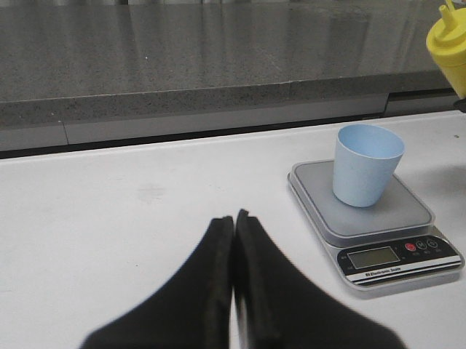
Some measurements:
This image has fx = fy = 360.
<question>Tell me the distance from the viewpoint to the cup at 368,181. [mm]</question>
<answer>around 408mm</answer>
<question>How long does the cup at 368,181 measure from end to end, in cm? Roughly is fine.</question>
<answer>around 10cm</answer>
